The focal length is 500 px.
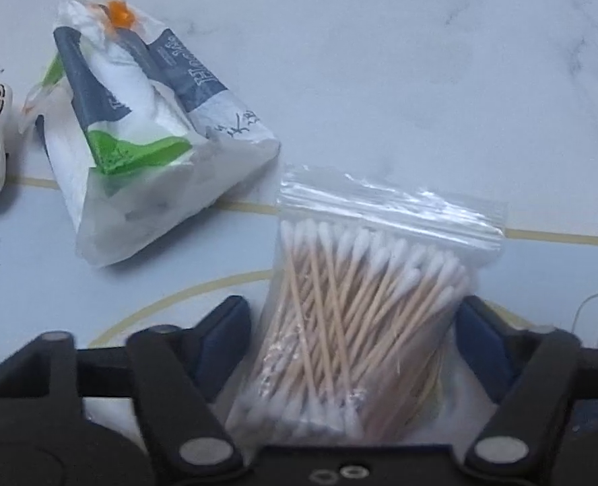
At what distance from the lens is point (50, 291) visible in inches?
7.02

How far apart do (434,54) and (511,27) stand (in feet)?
0.151

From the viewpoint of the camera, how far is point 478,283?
0.164 m

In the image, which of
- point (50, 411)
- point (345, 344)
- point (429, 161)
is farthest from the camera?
point (429, 161)

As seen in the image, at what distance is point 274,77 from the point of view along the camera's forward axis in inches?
8.11

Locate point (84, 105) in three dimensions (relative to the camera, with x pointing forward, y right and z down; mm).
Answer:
(147, -70, -42)

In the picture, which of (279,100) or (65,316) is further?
(279,100)

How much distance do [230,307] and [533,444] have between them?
0.090 meters

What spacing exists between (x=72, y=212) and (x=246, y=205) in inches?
2.69

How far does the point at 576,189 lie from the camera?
0.174 metres

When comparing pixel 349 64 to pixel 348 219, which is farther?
pixel 349 64

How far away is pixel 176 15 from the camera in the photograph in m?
0.227

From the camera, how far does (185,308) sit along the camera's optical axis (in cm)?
17.1

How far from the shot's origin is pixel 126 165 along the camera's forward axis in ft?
0.464

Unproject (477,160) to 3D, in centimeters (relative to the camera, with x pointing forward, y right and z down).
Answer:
(18.2, 6.8, -3.1)

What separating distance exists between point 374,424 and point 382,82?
5.39 inches

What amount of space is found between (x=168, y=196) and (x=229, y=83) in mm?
77

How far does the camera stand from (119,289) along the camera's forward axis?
0.579ft

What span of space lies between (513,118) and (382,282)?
0.102 metres

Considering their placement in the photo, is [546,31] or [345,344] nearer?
[345,344]

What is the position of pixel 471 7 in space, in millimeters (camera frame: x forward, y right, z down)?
(214, 82, -114)

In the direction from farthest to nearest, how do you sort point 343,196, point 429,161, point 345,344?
point 429,161, point 343,196, point 345,344

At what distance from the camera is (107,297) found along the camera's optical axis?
0.175 m
